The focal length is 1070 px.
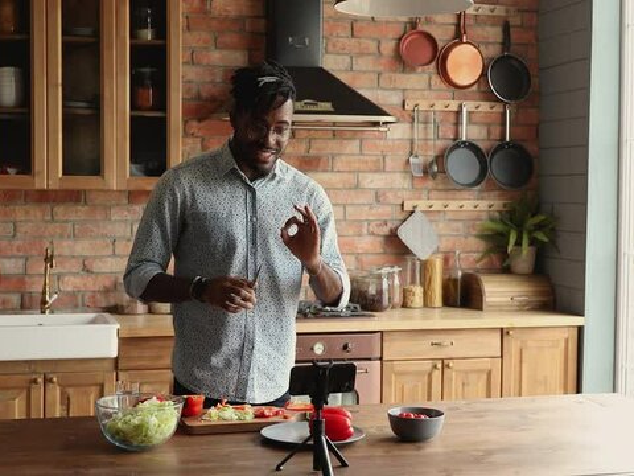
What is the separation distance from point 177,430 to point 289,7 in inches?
103

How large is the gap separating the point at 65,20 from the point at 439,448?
8.96ft

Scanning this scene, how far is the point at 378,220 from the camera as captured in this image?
16.9 feet

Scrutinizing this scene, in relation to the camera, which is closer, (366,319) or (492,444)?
(492,444)

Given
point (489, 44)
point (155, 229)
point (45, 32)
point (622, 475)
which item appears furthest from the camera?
point (489, 44)

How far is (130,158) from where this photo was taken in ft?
14.7

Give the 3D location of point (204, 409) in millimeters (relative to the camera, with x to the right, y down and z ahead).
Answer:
(-297, 451, 2804)

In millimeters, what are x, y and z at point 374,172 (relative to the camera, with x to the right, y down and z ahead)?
(274, -312, 5122)

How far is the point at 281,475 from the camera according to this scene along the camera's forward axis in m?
2.26

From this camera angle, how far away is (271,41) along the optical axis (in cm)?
479

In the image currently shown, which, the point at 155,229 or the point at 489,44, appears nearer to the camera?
the point at 155,229

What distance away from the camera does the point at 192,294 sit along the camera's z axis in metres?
2.86

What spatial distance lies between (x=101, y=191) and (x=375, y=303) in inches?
52.5

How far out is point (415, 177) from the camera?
5.19 meters

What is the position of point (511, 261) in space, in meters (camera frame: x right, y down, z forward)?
(0.94, 0.11, 5.22)

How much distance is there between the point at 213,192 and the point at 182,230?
142mm

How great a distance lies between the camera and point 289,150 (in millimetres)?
4984

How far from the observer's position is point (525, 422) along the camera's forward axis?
9.16ft

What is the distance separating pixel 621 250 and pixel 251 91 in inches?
99.9

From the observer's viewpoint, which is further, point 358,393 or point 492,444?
point 358,393

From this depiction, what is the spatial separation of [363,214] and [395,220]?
0.16 meters

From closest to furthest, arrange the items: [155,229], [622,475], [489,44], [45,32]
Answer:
[622,475]
[155,229]
[45,32]
[489,44]

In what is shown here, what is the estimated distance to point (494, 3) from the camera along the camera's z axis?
5.26 m
